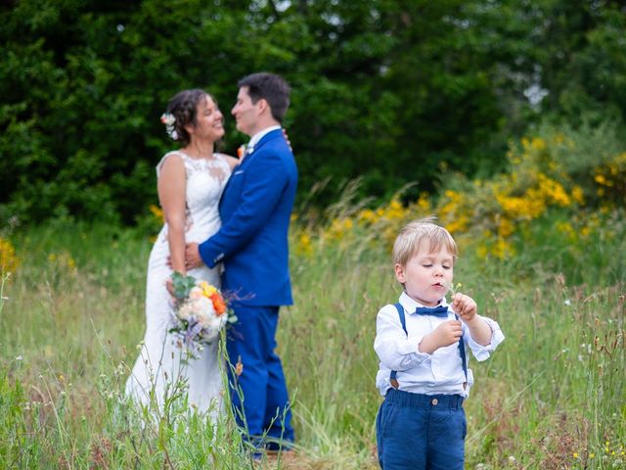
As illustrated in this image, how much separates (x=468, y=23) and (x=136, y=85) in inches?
278

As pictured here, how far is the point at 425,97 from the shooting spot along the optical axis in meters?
15.7

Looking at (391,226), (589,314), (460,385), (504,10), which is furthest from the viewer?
(504,10)

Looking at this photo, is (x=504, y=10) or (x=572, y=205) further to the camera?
(x=504, y=10)

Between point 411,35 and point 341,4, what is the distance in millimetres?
1645

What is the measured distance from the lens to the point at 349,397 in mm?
4668

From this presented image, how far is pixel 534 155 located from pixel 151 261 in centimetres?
840

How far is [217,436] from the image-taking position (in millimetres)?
2883

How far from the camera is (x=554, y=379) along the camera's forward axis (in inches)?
168

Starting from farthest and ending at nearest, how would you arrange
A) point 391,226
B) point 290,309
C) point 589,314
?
point 391,226, point 290,309, point 589,314

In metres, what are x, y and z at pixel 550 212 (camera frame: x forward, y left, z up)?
(9.90, -2.90, 0.27)

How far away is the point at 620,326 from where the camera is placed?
350cm

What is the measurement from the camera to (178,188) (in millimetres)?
4551

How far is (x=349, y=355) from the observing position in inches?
188

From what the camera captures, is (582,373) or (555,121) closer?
(582,373)

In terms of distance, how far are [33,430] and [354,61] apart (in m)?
12.1

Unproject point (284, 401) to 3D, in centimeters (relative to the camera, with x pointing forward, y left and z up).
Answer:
(470, 17, -97)

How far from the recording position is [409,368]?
2826mm

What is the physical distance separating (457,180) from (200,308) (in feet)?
28.1

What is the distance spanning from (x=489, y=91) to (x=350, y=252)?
387 inches

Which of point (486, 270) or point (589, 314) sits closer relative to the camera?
point (589, 314)

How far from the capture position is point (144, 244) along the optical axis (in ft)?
31.0

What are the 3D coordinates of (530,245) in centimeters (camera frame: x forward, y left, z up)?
(836, -225, -11)
